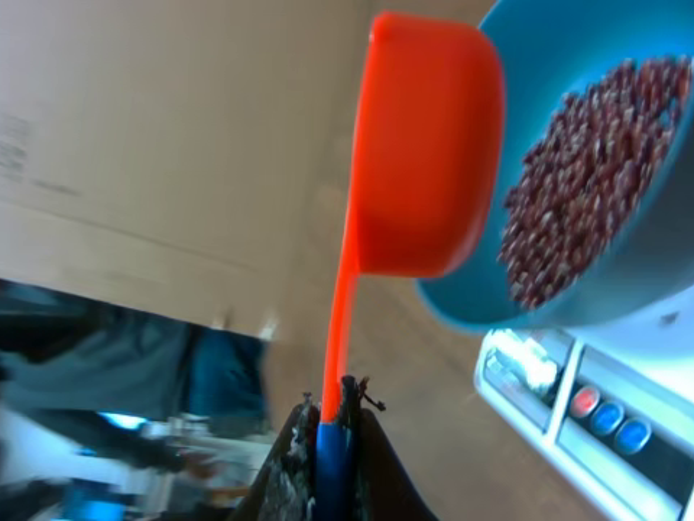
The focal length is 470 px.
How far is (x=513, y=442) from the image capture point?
0.290 meters

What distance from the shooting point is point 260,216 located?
100.2 centimetres

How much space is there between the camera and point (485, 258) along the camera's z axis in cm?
26.2

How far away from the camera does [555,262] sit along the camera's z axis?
229mm

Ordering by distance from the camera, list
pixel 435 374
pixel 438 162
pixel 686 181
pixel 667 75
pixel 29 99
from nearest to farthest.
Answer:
pixel 438 162 < pixel 686 181 < pixel 667 75 < pixel 435 374 < pixel 29 99

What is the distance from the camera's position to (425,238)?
98mm

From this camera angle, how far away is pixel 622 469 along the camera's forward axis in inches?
8.04

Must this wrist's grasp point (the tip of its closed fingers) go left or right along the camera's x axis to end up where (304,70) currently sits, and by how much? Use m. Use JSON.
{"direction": "left", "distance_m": 0.083}

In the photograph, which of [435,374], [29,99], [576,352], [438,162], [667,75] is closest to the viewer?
[438,162]

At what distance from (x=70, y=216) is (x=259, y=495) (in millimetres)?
1029

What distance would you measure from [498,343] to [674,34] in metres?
0.187

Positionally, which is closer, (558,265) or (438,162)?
(438,162)

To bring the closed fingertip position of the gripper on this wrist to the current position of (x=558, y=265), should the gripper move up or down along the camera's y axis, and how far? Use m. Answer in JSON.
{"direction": "up", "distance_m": 0.032}

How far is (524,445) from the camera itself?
0.926 ft

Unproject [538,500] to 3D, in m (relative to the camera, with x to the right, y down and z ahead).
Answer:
(0.107, 0.134, 0.262)

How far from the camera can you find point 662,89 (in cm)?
20.3

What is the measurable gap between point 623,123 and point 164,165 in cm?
87.1

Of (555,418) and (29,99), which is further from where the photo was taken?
(29,99)

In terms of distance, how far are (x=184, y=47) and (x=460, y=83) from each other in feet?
2.940

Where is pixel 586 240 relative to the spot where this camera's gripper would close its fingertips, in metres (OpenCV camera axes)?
(0.111, -0.043, 0.122)

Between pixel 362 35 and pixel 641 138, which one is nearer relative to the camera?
pixel 641 138

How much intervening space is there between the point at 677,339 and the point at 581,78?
0.458 ft

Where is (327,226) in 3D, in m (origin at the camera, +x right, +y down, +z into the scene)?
(-0.033, -0.058, 0.807)

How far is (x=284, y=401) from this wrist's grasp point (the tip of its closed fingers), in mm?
737

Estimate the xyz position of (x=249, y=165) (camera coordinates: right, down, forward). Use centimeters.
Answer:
(-19.9, -19.3, 95.7)

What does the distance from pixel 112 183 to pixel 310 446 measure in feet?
3.216

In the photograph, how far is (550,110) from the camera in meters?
0.264
